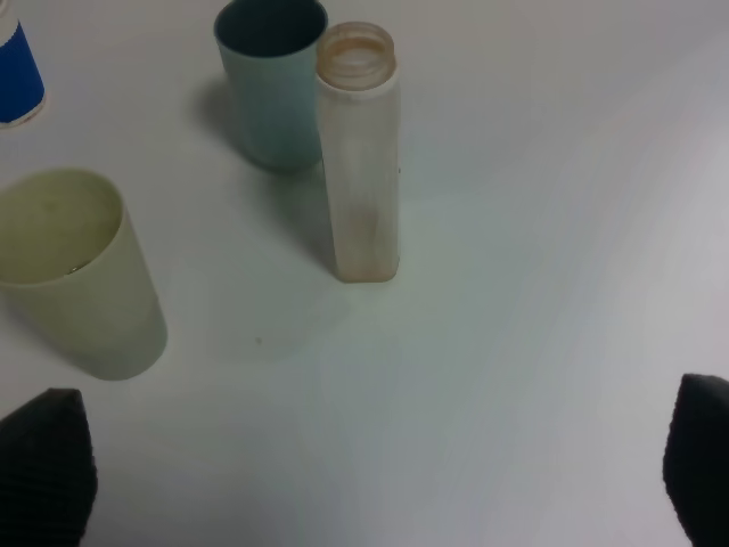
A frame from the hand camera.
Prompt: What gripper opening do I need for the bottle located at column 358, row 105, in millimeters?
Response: I'd estimate 37 millimeters.

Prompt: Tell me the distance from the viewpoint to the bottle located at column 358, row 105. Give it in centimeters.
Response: Approximately 31.0 centimeters.

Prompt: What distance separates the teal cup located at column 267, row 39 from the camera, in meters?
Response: 0.454 meters, roughly.

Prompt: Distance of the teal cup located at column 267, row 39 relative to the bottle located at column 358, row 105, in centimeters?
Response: Straight line: 17.4 centimeters.

